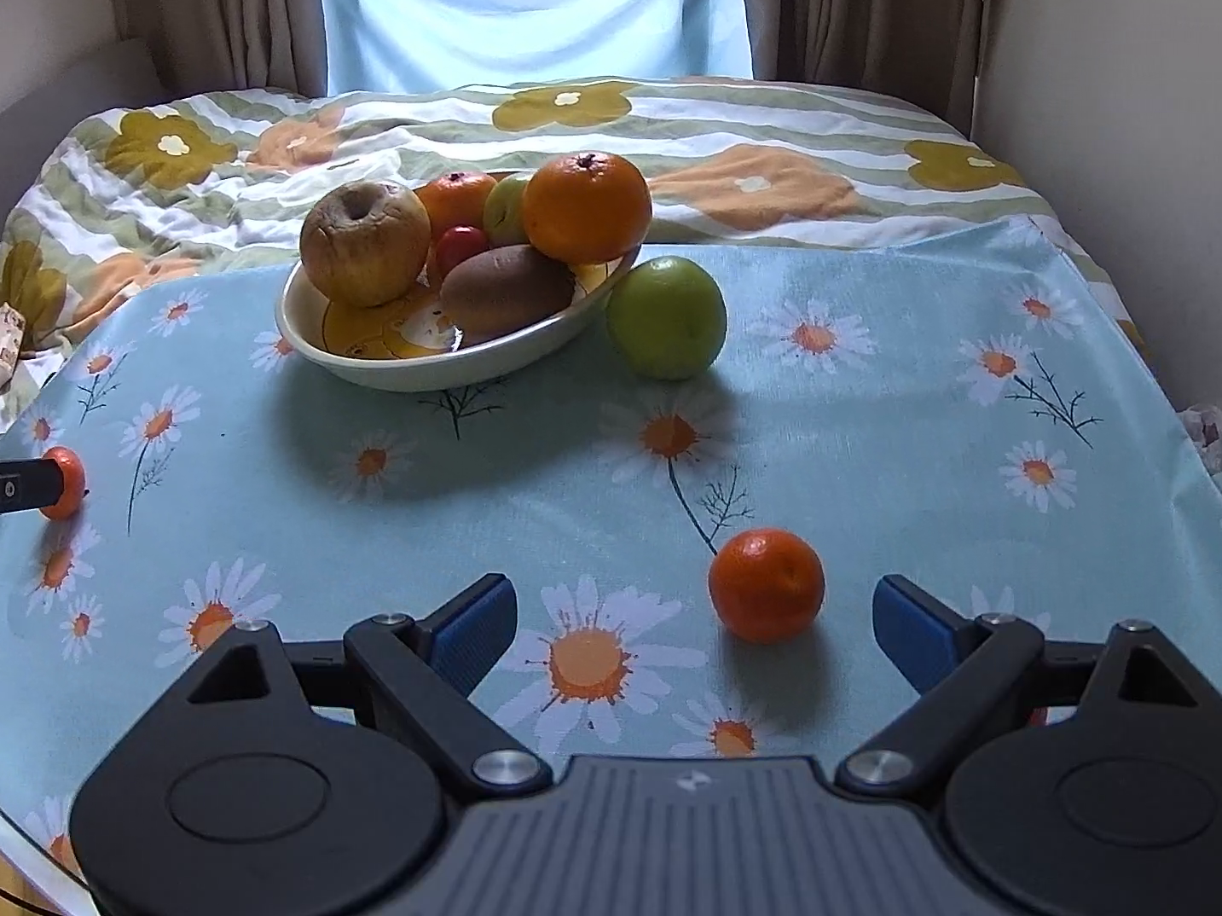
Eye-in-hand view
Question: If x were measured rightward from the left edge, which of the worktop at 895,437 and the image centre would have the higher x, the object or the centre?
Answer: The object

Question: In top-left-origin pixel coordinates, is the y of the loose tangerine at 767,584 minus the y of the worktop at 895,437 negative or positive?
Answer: Positive

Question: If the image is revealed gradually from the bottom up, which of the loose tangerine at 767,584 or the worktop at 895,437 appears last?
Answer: The worktop

